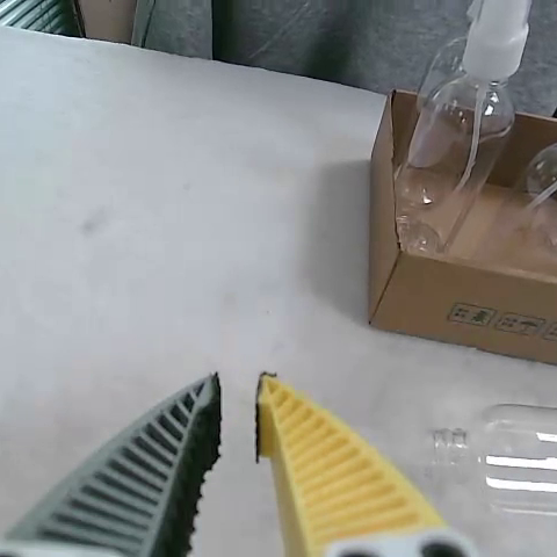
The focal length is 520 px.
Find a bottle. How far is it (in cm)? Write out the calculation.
Location: (468, 115)
Edges: (424, 105), (505, 140)
Apparent span = √((505 − 424)² + (140 − 105)²) = 88 px
Real span ≈ 3.9 cm
Depth = focal length × real span ÷ apparent span = 520 × 3.9 ÷ 88 = 23.0 cm
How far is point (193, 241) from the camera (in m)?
0.282
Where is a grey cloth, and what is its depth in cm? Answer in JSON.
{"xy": [375, 45], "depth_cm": 41.1}
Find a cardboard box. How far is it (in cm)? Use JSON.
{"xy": [451, 298], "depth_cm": 23.2}
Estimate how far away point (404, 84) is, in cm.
42.5
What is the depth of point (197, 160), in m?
0.334
